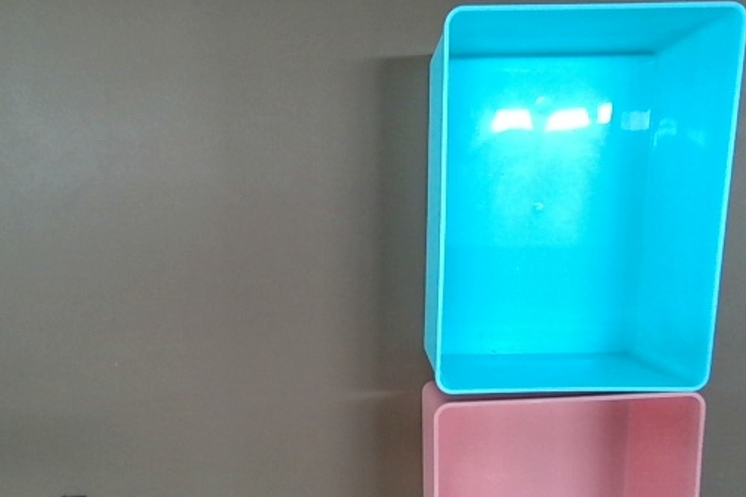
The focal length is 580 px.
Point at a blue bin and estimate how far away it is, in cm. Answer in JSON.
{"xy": [583, 119], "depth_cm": 56.3}
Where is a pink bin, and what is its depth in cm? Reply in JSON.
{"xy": [575, 488], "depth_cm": 62.0}
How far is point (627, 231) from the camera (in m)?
0.58
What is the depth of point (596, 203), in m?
0.57
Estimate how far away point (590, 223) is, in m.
0.58
